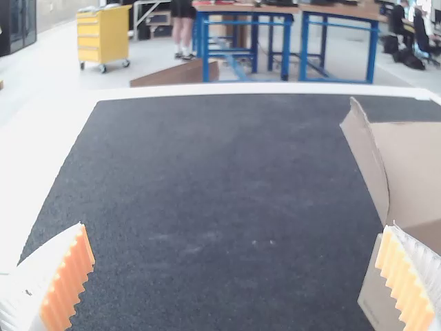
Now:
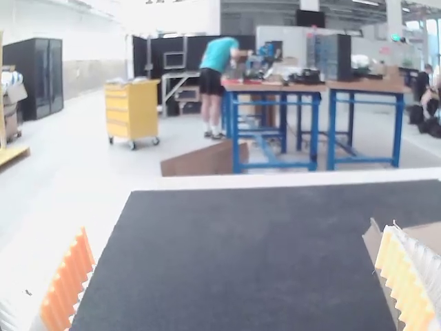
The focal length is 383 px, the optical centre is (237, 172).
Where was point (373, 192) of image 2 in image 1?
[347, 102]
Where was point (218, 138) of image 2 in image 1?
[189, 58]
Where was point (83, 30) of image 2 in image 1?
out of view
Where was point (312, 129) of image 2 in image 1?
[283, 50]
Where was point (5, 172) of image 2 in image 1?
out of view
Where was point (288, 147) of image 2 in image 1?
[259, 67]
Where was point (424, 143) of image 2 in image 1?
[398, 71]
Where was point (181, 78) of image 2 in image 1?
[153, 4]
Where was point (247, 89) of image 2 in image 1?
[219, 10]
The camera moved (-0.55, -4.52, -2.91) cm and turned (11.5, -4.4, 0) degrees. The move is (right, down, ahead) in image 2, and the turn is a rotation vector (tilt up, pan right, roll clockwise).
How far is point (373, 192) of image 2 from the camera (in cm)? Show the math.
Match in image 1: (347, 102)
Lens distortion: too large to triangulate
Depth ≈ 98.1 cm
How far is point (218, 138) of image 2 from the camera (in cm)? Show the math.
Match in image 1: (189, 58)
Lens distortion: too large to triangulate
Depth ≈ 540.6 cm
